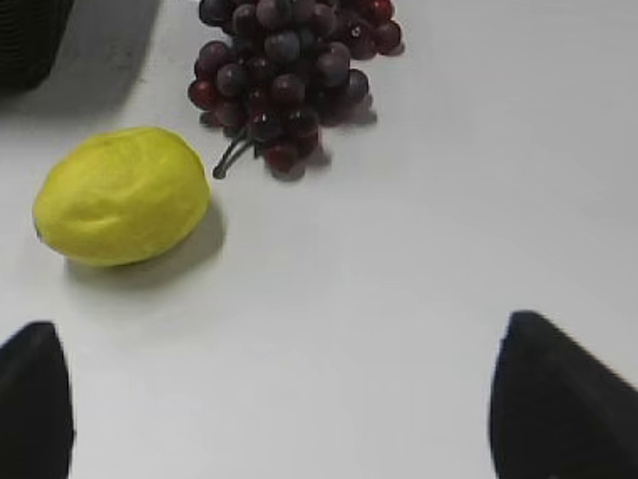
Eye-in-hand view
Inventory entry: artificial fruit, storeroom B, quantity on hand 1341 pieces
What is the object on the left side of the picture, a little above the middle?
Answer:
It is a yellow lemon.
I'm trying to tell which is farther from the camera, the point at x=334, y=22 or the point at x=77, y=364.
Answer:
the point at x=334, y=22
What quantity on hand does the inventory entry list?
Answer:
1341 pieces
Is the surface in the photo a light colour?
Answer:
Yes, the surface is white or pale grey.
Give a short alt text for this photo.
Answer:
Fruit on a white surface
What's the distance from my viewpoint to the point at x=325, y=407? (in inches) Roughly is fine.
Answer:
14 inches
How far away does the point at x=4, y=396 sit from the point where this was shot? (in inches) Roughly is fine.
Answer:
4 inches
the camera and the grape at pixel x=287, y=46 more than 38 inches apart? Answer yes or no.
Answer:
no
